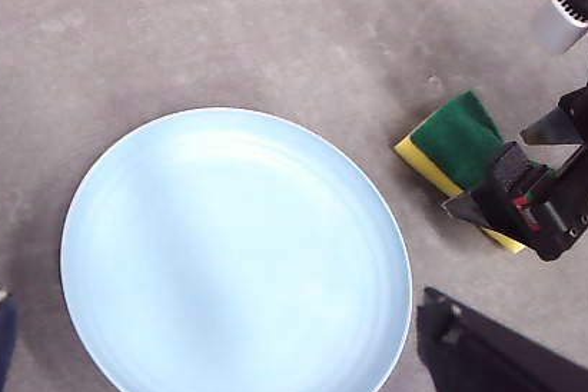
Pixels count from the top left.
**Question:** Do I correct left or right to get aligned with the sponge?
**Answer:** Hmm, right.

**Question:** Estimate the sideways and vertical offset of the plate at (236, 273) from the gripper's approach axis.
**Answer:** Move 0.010 m right and 0.116 m down.

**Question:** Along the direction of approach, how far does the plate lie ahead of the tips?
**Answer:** Something like 0.237 m.

